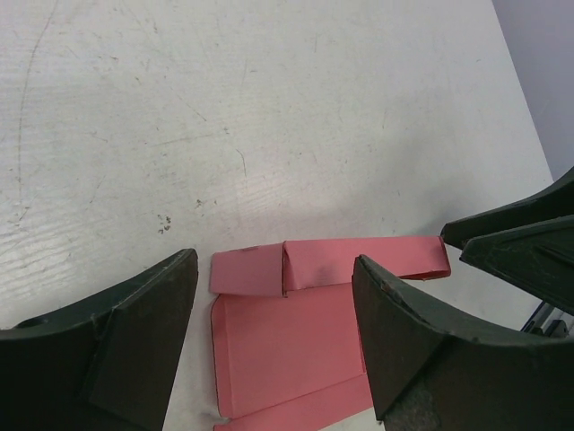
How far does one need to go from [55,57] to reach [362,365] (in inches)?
11.63

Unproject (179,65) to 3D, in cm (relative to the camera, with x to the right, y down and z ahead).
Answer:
(-7.2, -10.5, 23.9)

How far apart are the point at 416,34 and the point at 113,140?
380 mm

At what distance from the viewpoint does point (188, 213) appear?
0.225 m

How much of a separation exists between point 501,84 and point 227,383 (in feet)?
1.895

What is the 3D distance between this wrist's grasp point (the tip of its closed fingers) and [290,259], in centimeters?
1.3

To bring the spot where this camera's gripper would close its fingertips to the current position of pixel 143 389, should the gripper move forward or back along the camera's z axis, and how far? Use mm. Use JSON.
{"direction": "back", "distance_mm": 53}

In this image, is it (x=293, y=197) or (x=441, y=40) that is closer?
(x=293, y=197)

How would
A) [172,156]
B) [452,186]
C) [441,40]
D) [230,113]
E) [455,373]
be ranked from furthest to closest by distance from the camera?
[441,40] → [452,186] → [230,113] → [172,156] → [455,373]

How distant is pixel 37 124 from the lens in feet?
0.611

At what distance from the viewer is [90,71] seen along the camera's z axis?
0.206 m

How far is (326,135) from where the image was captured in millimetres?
305

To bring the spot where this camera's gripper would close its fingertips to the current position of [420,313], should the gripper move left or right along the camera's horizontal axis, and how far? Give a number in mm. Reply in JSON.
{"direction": "right", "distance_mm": 37}

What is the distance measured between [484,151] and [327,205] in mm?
300

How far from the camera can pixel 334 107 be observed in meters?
0.317

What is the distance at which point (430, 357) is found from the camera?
0.067 m

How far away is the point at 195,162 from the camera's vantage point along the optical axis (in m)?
0.233

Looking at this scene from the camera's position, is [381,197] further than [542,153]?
No

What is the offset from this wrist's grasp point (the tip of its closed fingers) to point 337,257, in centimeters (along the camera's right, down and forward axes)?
(3.1, 0.2, 2.7)

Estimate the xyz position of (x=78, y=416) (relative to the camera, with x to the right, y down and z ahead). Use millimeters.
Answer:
(-42, 40, 70)

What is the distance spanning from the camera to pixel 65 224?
0.609ft

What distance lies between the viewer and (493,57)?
1.762 ft

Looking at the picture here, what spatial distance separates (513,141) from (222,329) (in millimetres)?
521

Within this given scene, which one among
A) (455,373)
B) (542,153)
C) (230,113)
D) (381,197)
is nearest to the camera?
(455,373)

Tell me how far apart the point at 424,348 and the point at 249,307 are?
0.177 m

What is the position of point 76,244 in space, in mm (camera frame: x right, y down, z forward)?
(-111, 13, 187)

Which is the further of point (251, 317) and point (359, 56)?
point (359, 56)
